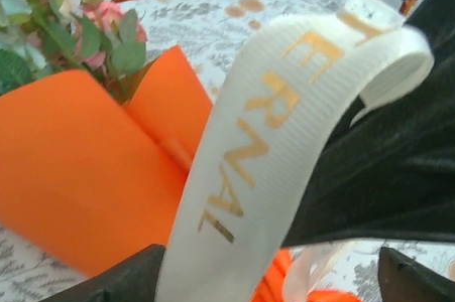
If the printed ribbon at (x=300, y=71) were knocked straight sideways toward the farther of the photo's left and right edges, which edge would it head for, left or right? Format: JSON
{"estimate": "left"}
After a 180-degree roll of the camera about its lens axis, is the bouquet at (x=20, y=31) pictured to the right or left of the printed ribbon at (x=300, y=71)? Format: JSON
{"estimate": "right"}
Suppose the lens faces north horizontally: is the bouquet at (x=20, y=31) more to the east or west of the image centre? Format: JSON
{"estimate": "west"}
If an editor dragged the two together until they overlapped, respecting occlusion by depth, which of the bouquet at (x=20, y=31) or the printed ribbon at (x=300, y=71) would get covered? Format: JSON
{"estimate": "the bouquet"}
